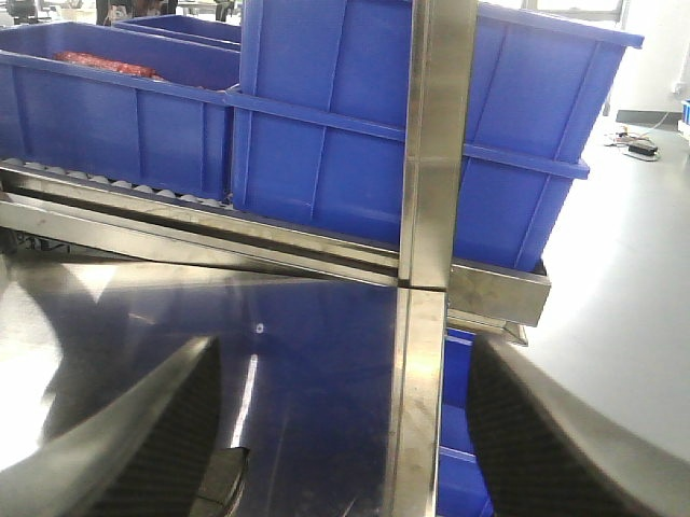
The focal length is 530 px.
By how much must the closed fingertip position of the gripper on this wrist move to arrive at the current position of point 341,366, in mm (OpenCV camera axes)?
(-3, 98, 420)

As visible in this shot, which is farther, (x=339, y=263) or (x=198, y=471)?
(x=339, y=263)

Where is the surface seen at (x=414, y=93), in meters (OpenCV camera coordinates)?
(0.077, -0.162, 0.585)

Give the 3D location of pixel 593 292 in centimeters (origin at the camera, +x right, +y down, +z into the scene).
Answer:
(104.0, 21.7, 224.5)

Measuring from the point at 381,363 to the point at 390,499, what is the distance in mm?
160

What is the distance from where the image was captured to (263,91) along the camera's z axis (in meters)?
0.712

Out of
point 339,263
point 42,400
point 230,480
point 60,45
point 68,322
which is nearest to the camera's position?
point 230,480

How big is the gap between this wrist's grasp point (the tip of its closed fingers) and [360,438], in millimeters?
361

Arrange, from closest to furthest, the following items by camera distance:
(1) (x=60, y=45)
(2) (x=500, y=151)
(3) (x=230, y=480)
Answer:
1. (3) (x=230, y=480)
2. (2) (x=500, y=151)
3. (1) (x=60, y=45)

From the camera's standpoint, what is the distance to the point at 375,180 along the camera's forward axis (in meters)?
0.735

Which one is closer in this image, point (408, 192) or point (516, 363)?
point (516, 363)

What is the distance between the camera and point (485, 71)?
0.651 metres

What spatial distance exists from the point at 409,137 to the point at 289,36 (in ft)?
0.688

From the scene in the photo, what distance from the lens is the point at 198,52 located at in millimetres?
1084

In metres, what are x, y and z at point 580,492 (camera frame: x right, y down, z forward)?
(0.031, 0.033, 0.070)

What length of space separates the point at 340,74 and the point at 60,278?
44.2 cm

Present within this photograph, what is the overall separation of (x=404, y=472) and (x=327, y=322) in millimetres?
220

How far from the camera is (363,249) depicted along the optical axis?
2.407ft

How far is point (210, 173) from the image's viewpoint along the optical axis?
82.9cm

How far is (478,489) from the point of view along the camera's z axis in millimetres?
1022

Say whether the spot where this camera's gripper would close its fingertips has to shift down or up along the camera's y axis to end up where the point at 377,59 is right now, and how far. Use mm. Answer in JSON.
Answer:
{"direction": "up", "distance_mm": 255}

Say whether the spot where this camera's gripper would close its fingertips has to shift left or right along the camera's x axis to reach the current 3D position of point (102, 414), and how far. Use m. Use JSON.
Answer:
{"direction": "left", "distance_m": 0.037}

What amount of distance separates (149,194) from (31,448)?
415mm

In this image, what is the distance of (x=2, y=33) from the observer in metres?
0.873

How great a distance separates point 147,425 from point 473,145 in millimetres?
658

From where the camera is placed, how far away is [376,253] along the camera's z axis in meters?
0.731

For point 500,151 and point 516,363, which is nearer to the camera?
point 516,363
